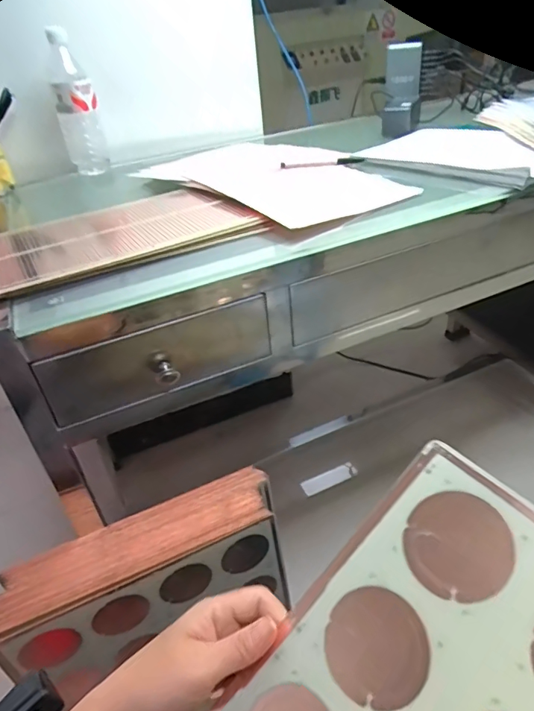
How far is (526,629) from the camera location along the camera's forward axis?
265 millimetres

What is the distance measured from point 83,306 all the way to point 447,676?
16.43 inches

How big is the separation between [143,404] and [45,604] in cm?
24.0

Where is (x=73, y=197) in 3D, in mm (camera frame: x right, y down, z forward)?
(-352, -287, 871)

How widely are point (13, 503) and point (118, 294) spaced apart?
100.1 centimetres

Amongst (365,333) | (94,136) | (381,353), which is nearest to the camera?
(365,333)

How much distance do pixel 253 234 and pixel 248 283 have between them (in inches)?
2.96

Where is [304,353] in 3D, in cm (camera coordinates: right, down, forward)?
(4.7, -0.2, 60.2)

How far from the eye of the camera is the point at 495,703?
257 mm

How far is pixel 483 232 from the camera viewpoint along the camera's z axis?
0.617 metres

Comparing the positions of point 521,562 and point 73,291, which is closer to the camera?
point 521,562

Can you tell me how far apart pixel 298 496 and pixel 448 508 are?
856 millimetres

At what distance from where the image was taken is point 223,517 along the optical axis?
595 millimetres

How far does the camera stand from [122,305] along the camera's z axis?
465 mm

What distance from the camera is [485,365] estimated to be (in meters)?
1.317

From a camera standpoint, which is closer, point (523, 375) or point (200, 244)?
point (200, 244)

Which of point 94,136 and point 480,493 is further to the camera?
point 94,136

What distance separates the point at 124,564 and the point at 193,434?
30.34 inches

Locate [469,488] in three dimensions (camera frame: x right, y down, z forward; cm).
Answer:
(13.3, 8.8, 31.5)

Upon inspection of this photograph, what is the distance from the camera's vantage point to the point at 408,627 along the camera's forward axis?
11.49 inches

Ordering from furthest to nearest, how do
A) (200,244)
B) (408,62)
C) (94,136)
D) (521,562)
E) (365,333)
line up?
(408,62) → (94,136) → (365,333) → (200,244) → (521,562)

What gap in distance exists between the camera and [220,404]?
132.0cm

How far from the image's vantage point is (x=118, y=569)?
54.9 centimetres
